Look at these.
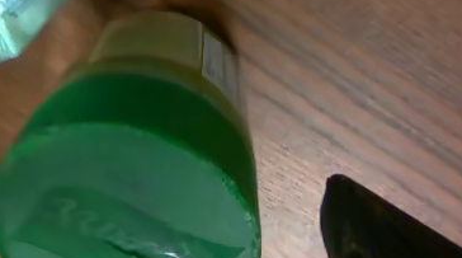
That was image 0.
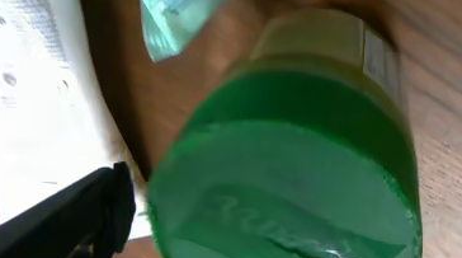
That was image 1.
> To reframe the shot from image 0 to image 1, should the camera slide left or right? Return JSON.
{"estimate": "left"}
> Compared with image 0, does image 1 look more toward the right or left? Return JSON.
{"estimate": "left"}
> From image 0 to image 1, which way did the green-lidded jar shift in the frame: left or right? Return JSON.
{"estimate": "right"}
